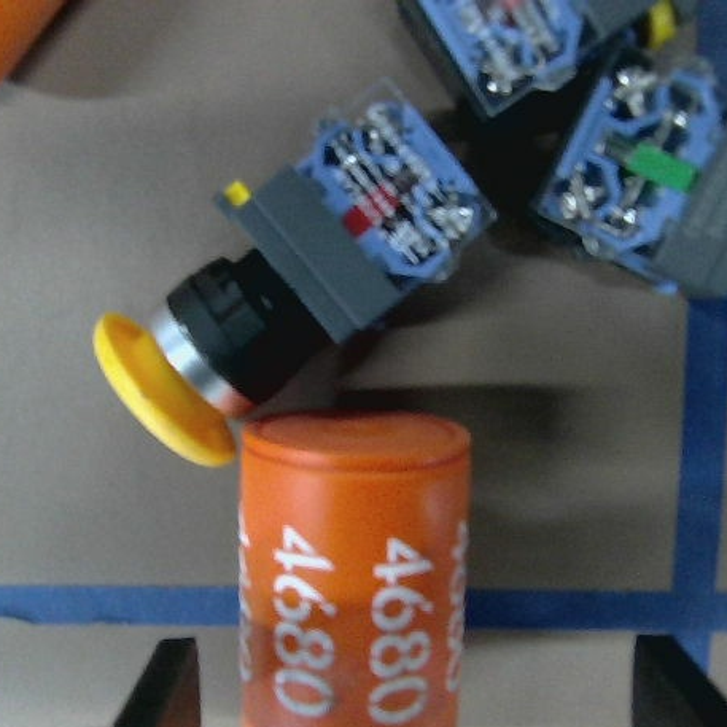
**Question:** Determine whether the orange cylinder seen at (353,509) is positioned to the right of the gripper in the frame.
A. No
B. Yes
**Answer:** A

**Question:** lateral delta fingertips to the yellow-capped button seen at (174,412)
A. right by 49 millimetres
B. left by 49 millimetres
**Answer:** B

